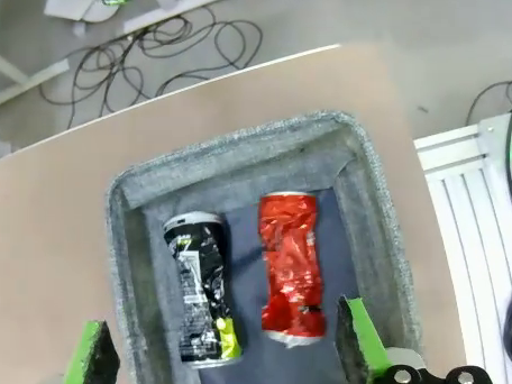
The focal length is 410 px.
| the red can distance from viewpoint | 32.6cm |
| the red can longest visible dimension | 11.9cm |
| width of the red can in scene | 4.3cm |
